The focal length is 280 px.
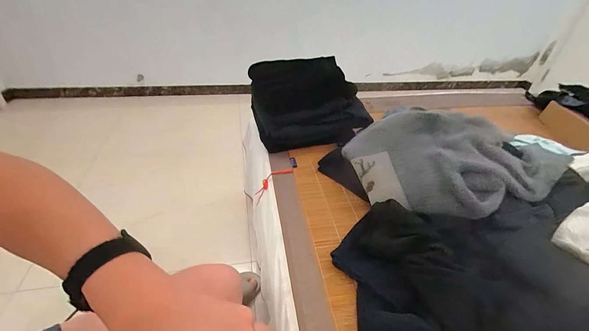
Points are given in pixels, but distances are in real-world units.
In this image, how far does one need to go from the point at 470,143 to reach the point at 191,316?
74.0 centimetres

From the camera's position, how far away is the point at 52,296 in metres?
1.060

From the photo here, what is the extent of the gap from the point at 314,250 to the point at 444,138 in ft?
1.459

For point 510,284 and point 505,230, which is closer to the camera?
point 510,284

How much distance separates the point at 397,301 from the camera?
18.90 inches

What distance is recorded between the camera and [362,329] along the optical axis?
46.6 cm

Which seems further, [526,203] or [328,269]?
[526,203]

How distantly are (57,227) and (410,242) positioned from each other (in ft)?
1.751

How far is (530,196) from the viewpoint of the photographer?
68.9cm

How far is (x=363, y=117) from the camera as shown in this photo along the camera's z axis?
3.078 feet

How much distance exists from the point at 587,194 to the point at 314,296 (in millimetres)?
726

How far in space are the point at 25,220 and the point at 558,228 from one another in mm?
879

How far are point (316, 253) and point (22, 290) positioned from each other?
45.21 inches

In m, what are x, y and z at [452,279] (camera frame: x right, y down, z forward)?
(0.254, 0.185, 0.459)

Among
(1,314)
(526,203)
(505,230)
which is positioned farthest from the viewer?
(1,314)

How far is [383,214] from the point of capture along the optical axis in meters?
0.629

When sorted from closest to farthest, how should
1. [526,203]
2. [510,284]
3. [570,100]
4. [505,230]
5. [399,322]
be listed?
[399,322] → [510,284] → [505,230] → [526,203] → [570,100]

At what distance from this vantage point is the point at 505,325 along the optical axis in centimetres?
40.9

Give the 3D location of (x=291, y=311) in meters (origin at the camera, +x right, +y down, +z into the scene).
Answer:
(-0.006, 0.281, 0.546)

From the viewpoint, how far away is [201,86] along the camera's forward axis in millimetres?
2406

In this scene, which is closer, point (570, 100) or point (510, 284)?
point (510, 284)

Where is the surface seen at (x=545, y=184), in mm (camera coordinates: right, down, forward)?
(641, 49, 727)

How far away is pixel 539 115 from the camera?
1229 millimetres
